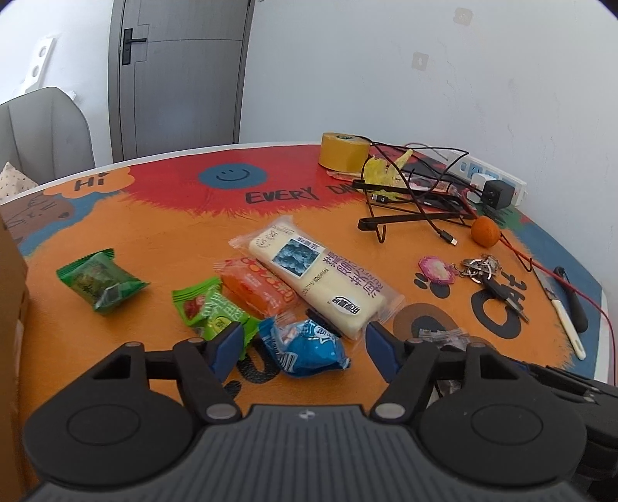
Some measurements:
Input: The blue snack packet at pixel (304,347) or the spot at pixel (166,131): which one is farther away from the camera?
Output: The spot at pixel (166,131)
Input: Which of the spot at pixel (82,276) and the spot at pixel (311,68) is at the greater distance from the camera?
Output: The spot at pixel (311,68)
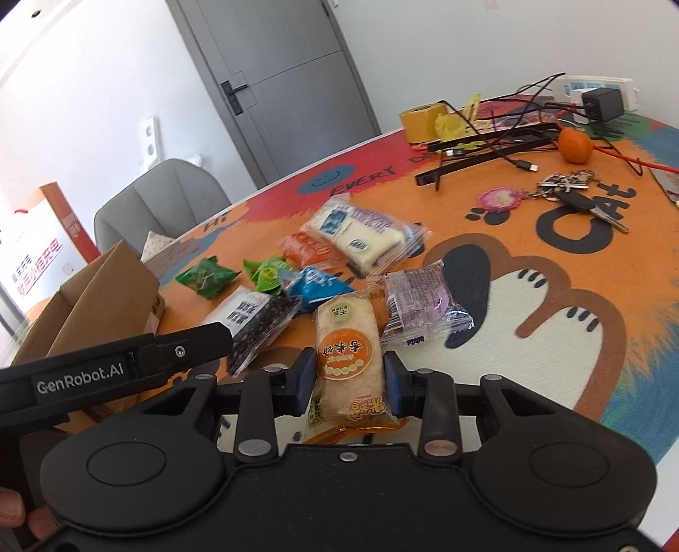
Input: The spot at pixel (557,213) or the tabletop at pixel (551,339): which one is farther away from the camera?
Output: The spot at pixel (557,213)
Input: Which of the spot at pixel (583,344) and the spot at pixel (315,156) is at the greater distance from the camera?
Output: The spot at pixel (315,156)
